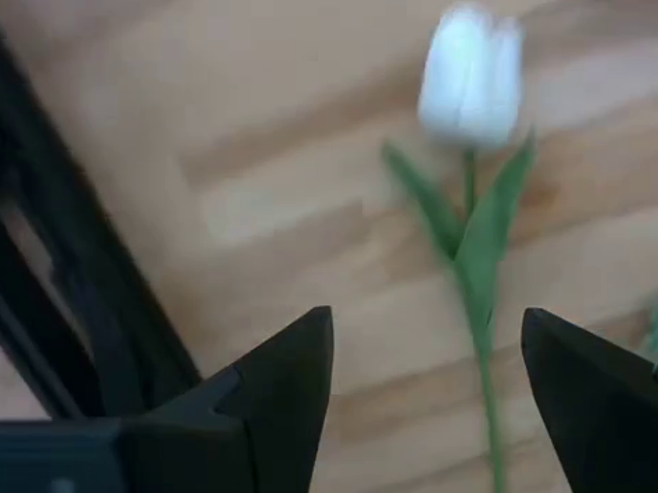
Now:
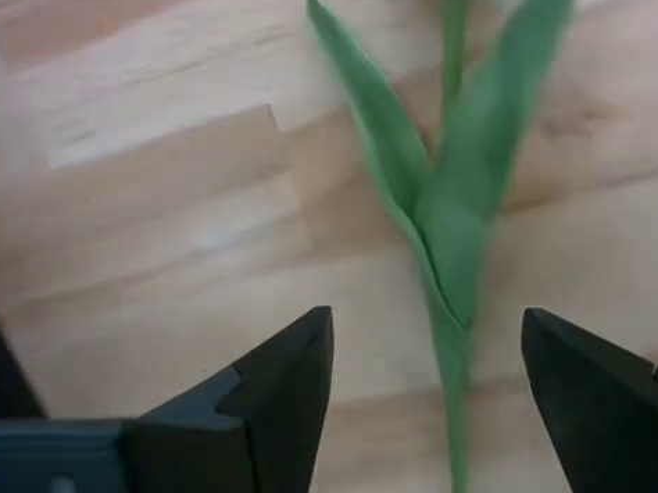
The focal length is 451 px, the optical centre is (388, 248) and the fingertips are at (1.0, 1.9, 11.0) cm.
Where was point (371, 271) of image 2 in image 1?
[429, 291]
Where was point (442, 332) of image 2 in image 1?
[475, 325]
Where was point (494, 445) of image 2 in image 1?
[512, 390]
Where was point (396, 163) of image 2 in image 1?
[441, 228]
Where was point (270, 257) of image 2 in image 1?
[361, 289]
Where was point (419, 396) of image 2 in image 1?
[463, 362]
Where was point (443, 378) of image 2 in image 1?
[476, 352]
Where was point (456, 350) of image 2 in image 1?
[483, 335]
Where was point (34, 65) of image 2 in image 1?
[210, 188]
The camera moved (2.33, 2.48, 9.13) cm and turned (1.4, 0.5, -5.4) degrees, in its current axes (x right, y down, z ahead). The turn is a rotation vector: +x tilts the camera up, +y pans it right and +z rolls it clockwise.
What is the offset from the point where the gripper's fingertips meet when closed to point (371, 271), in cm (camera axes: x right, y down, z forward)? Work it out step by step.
Match in image 1: (429, 291)
Lens distortion: small
With the camera's turn undone = (429, 291) rotated by (-1.4, -0.5, 5.4) degrees = (420, 306)
Parallax in x = 420 - 371 = 49 px
Pixels from centre = 420 - 388 = 32 px
Depth = (focal length × move right - pixels from centre × move ahead) / parallax = (451 × 2.33 - 32 × 9.13) / 49 = (1050.83 - 292.16) / 49 = 758.67 / 49 = 15.5 cm
Right of the camera = (x - centre x) × depth / focal length = (371 - 388) × 15.5 / 451 = -0.6 cm
Down from the camera = (y - centre y) × depth / focal length = (271 - 248) × 15.5 / 451 = 0.8 cm
From the fingertips = (right, down, depth) - fingertips = (-0.6, 0.8, 15.5) - (1.0, 1.9, 11.0) = (-1.6, -1.1, 4.5) cm
Would closing now pinch that exact spot? no
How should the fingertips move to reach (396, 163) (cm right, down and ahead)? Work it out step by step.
Match in image 1: (441, 228)
Lens distortion: small
With the camera's turn undone = (441, 228) rotated by (-1.4, -0.5, 5.4) degrees = (438, 244)
Parallax in y = 244 - 163 = 81 px
Pixels from centre = 244 - 248 = -4 px
Depth = (focal length × move down - pixels from centre × move ahead) / parallax = (451 × 2.48 - (-4) × 9.13) / 81 = (1118.48 - (-36.52)) / 81 = 1155 / 81 = 14.3 cm
Right of the camera = (x - centre x) × depth / focal length = (396 - 388) × 14.3 / 451 = 0.3 cm
Down from the camera = (y - centre y) × depth / focal length = (163 - 248) × 14.3 / 451 = -2.7 cm
From the fingertips = (right, down, depth) - fingertips = (0.3, -2.7, 14.3) - (1.0, 1.9, 11.0) = (-0.7, -4.6, 3.3) cm
Would closing now pinch that exact spot? no
